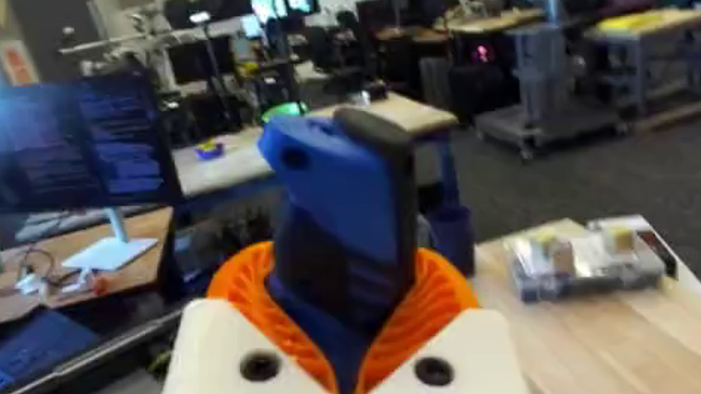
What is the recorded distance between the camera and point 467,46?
16.167 feet

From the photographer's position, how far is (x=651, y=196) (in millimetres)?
2951

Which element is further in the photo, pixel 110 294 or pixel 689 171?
pixel 689 171

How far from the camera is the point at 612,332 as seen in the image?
69.3 centimetres

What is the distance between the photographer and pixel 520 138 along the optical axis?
3974mm

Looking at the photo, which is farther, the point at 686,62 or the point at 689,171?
the point at 686,62

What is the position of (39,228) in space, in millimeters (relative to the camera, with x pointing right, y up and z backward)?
(-1165, -119, -1981)

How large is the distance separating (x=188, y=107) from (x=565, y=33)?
297.1cm

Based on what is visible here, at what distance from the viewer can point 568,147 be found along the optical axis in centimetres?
393.9

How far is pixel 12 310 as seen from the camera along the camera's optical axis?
1338 mm

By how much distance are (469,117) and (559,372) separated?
14.518ft

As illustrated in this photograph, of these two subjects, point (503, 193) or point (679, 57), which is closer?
point (503, 193)

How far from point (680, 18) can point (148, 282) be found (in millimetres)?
4211

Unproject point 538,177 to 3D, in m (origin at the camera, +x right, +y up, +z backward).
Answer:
(1.196, 0.126, -3.511)

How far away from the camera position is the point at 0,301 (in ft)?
4.634

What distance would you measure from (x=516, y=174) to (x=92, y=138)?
2.841 metres

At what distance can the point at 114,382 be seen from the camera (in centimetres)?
29.4

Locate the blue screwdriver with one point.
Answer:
(338, 211)
